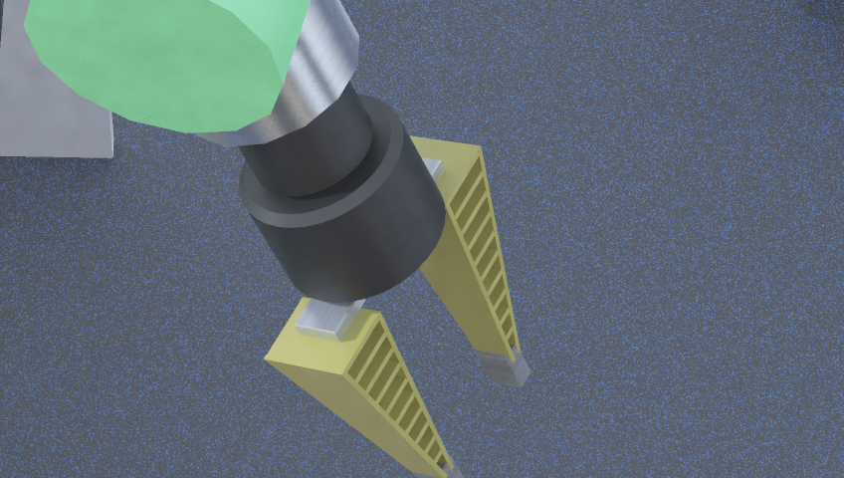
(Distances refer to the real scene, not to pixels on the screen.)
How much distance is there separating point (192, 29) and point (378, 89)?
1616 millimetres

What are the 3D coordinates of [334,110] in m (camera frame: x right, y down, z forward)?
(-0.032, -0.048, 1.105)

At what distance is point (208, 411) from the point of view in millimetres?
2460

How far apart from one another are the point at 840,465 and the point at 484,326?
4.162 ft

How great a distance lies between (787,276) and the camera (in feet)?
8.376

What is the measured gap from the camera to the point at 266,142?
3.560 feet

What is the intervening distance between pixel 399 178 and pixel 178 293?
140.5 cm

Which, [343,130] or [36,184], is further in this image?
[36,184]

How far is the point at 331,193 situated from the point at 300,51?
75 mm

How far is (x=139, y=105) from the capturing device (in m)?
1.067

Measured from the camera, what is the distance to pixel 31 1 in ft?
3.371

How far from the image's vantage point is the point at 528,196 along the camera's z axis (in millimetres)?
2582

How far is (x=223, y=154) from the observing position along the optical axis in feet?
8.495

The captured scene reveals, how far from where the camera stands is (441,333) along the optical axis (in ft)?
8.230

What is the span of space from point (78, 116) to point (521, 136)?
390 mm

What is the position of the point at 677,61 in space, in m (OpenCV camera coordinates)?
(0.229, -0.159, 2.662)

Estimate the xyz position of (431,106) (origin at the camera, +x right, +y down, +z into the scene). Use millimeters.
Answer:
(8, -118, 2625)

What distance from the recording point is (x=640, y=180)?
8.516 feet

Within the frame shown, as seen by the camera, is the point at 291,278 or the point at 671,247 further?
the point at 671,247

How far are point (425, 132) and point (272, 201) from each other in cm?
148.3
